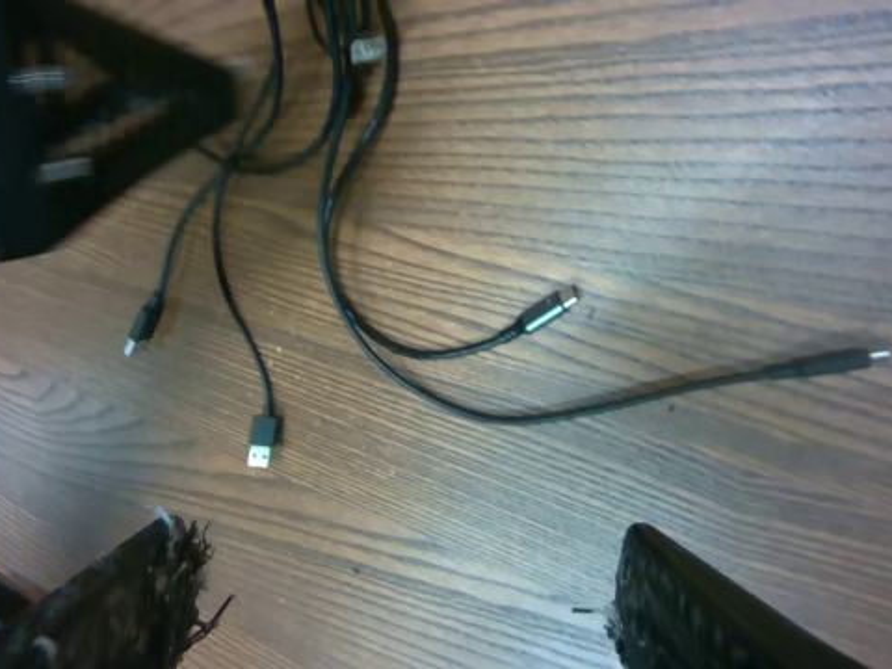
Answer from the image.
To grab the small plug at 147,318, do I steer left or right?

Left.

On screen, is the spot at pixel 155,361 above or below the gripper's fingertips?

Above.

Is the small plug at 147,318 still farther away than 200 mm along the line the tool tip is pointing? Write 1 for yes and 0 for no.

1

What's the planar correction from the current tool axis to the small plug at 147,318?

Left by 180 mm, then down by 86 mm.

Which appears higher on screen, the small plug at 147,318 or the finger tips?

The small plug at 147,318.

